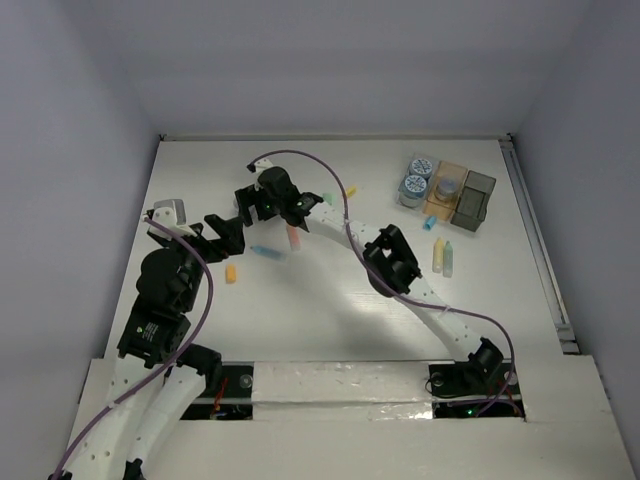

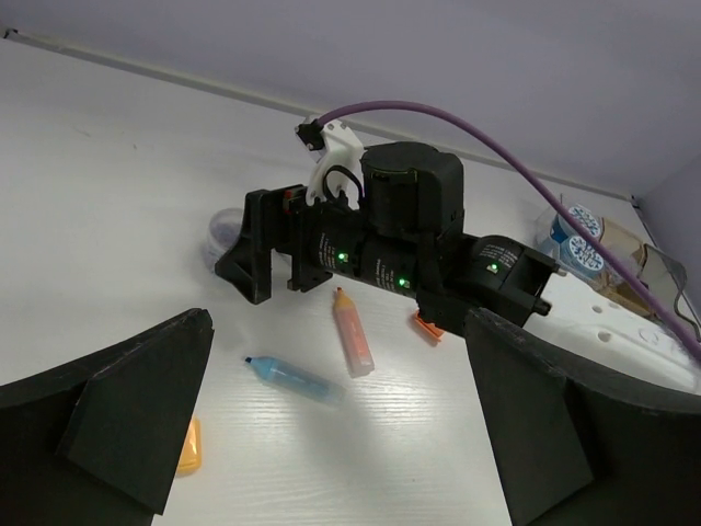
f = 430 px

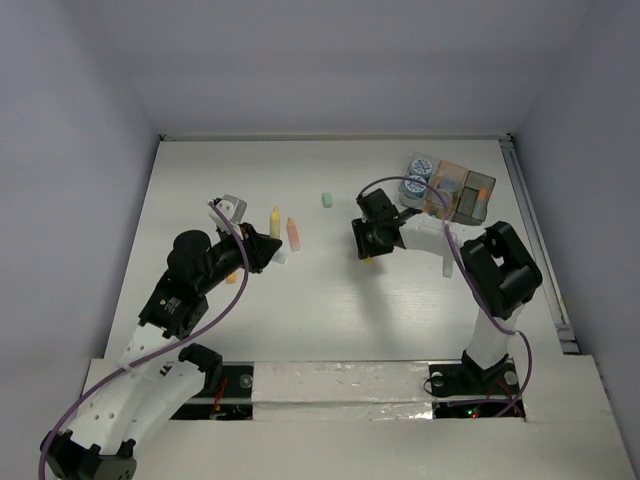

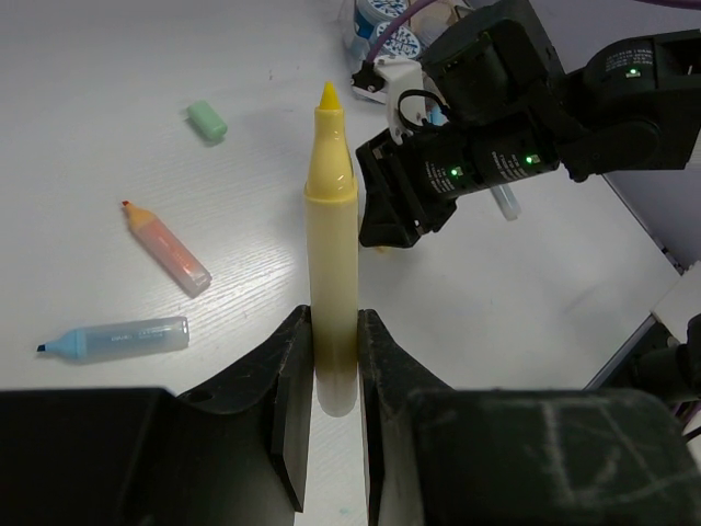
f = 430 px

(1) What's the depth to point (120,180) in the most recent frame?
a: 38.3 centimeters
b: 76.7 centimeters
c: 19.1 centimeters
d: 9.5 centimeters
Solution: a
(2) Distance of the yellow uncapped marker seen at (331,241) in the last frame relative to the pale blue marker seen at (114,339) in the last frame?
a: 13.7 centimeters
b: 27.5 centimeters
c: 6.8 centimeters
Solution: b
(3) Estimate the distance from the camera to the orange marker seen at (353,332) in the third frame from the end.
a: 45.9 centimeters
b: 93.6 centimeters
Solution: a
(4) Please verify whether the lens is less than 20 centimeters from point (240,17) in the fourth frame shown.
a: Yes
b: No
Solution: b
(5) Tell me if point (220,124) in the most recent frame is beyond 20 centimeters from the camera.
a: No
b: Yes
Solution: b
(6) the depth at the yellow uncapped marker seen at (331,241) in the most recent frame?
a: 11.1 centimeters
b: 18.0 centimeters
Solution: a
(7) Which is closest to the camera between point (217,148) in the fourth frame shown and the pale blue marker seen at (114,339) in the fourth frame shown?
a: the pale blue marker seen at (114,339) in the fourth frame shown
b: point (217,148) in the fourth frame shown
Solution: a
